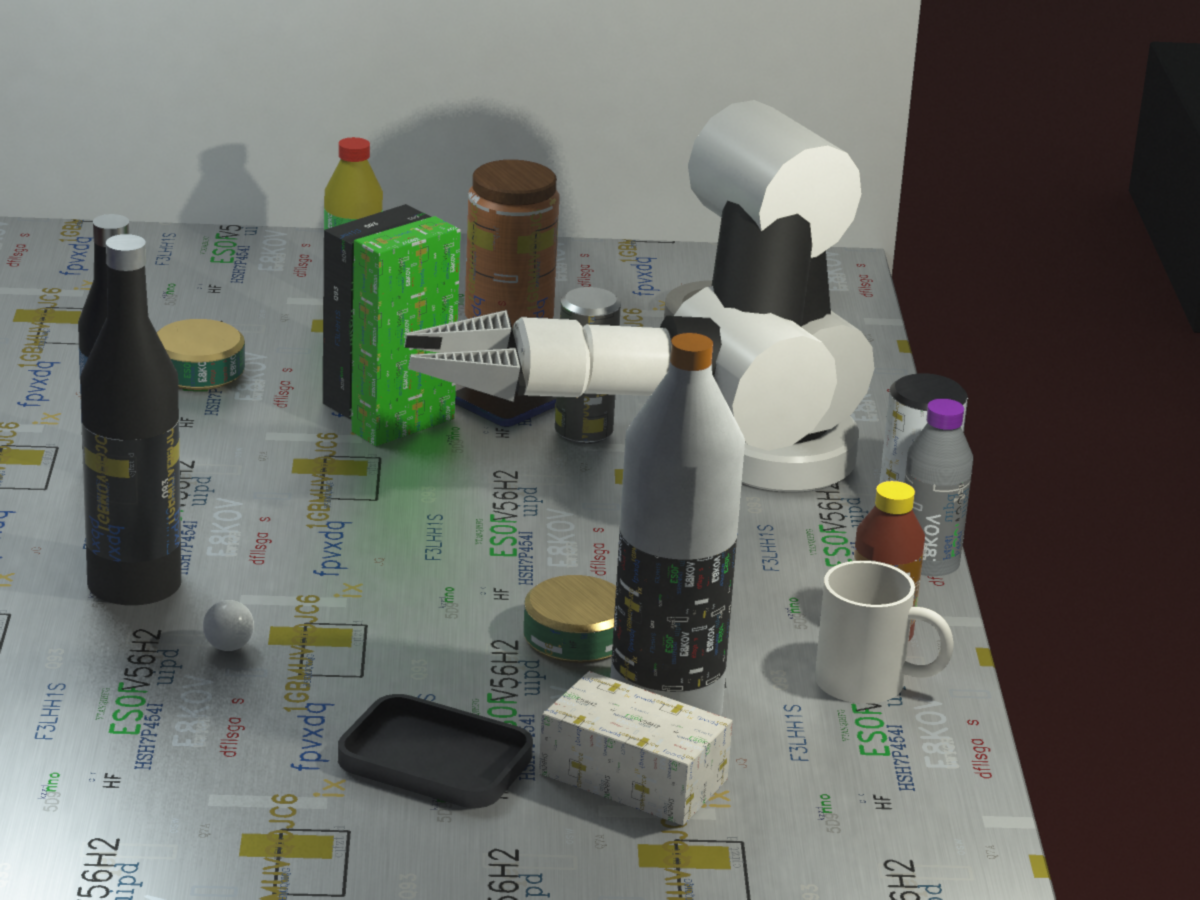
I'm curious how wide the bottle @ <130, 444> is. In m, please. 0.07 m
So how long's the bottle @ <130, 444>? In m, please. 0.31 m
